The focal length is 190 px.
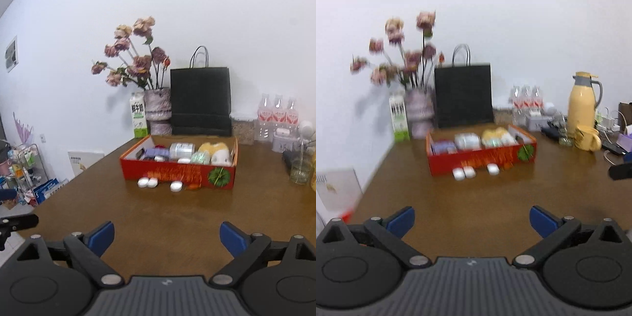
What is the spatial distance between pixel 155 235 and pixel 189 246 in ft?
0.24

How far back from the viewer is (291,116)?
0.65 m

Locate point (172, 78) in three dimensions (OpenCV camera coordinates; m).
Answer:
(0.057, -0.346, 0.774)

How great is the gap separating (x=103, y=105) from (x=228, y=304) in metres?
1.22

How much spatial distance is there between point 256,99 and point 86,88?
1.01 metres

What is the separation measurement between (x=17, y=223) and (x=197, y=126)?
2.466 feet

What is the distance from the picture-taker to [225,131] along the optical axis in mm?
755

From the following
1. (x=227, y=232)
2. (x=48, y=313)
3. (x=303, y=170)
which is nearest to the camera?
(x=48, y=313)

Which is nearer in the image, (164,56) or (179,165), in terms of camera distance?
(179,165)

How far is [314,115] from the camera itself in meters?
0.61

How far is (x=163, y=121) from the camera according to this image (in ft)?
2.89

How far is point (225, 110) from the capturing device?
2.365ft

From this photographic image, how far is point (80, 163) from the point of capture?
1462 millimetres

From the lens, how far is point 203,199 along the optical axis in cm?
44.6

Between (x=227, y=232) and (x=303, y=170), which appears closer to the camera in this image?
(x=227, y=232)

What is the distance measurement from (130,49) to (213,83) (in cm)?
51.1

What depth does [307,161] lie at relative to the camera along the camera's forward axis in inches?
17.34

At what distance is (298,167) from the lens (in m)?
0.45

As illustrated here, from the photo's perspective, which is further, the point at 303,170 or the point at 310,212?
the point at 303,170

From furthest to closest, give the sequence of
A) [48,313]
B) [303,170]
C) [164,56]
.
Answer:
[164,56]
[303,170]
[48,313]

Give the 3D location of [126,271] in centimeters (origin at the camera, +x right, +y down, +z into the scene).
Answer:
(-5.8, 19.3, 28.2)

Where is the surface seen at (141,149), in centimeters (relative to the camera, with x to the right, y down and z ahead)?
(-5.8, -3.0, 67.1)

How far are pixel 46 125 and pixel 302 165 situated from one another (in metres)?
1.82
